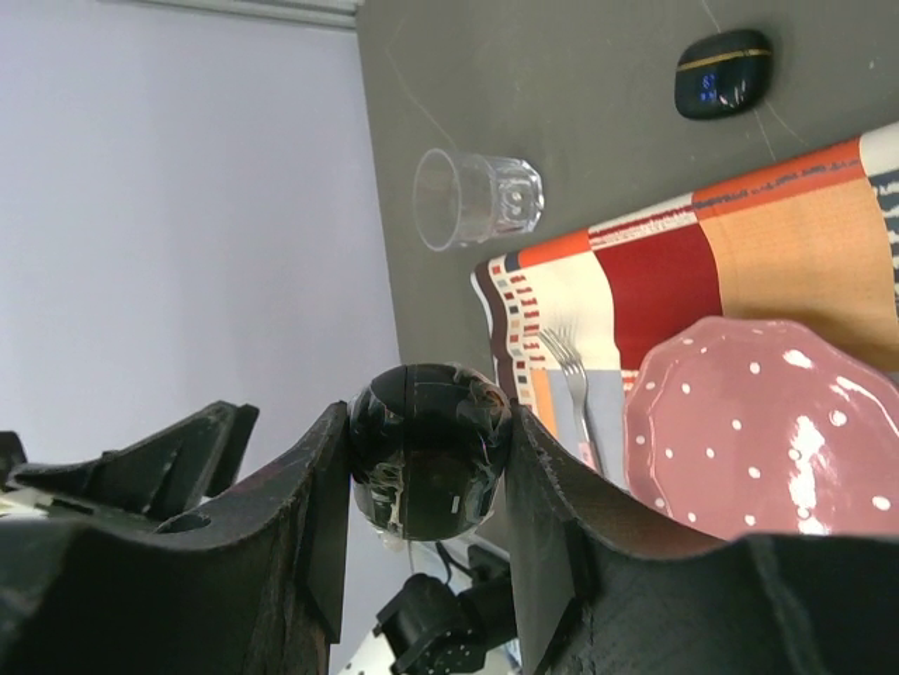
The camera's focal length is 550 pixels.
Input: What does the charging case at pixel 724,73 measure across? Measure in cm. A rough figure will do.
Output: Around 5 centimetres, I'd say.
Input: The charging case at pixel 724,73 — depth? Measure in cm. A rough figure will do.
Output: 30 centimetres.
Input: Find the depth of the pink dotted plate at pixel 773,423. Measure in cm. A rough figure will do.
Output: Close to 31 centimetres.
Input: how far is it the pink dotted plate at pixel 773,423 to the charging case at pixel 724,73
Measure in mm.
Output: My estimate is 197 millimetres.
